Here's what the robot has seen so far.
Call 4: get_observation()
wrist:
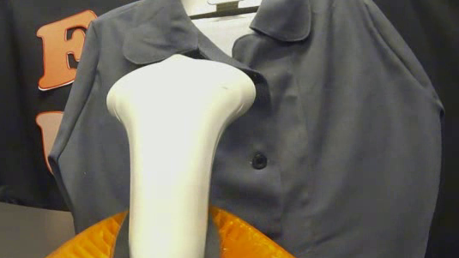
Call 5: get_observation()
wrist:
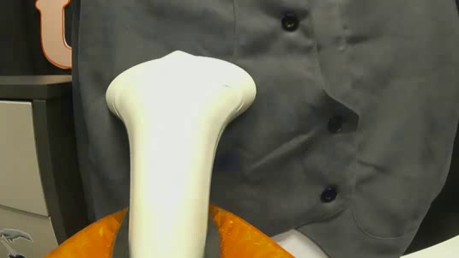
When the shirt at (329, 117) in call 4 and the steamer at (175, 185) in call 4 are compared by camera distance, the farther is the shirt.
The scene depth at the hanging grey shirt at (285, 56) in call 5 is 0.239 meters.
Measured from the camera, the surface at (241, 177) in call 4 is 0.273 meters away.
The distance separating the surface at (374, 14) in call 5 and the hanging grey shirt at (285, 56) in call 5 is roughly 0.116 meters.
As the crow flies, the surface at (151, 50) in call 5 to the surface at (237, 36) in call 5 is 0.079 meters.
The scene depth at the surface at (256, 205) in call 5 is 0.254 meters.
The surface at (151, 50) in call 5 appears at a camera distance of 0.234 meters.
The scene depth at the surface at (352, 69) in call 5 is 0.246 meters.
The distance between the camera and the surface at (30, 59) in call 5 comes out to 0.840 meters.
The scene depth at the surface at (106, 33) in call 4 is 0.320 meters.
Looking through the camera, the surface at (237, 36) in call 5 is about 0.237 meters away.
